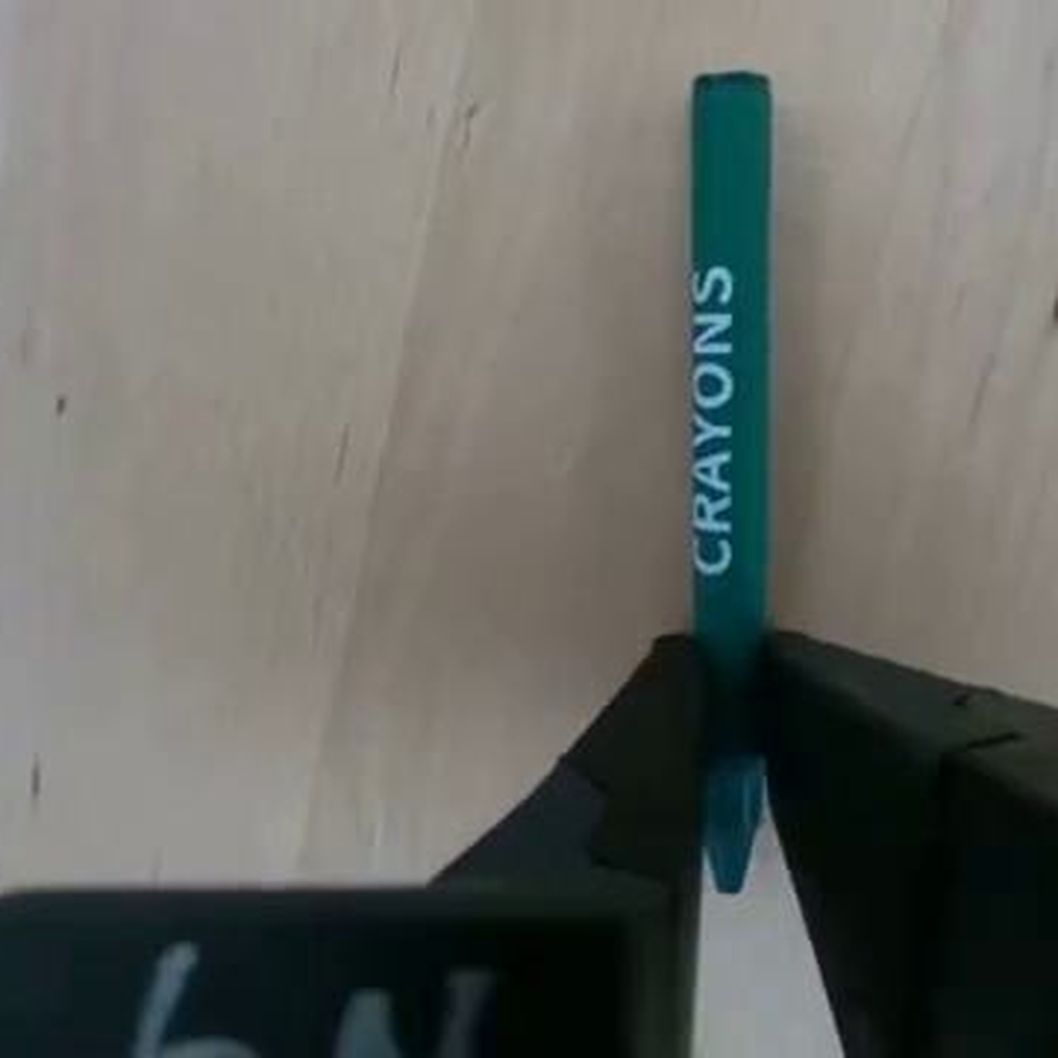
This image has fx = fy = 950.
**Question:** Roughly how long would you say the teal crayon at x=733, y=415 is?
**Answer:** about 82 millimetres

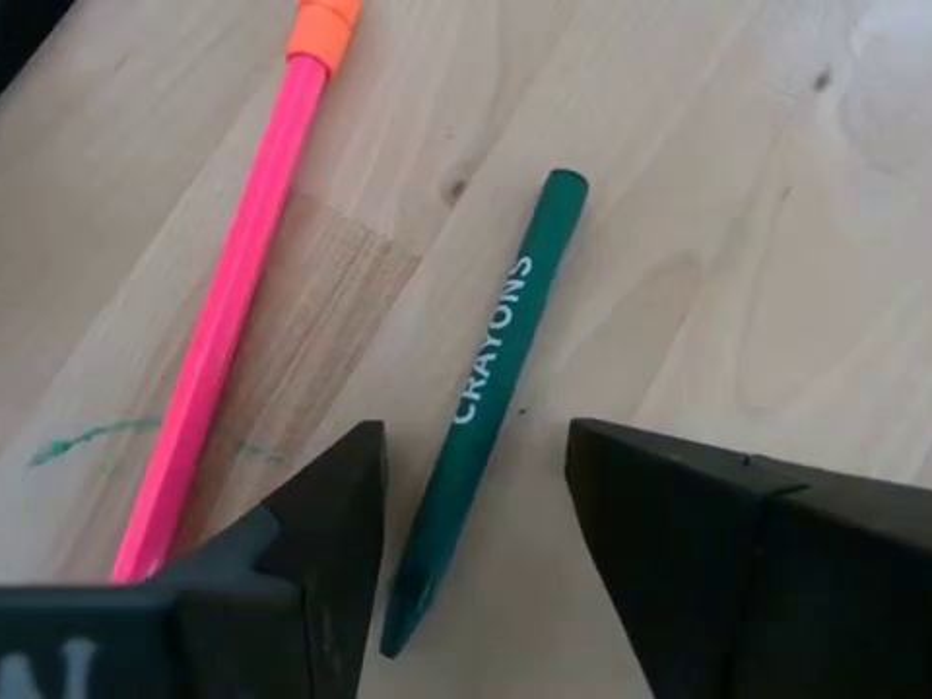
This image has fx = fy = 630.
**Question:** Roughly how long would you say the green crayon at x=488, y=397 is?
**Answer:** about 83 millimetres

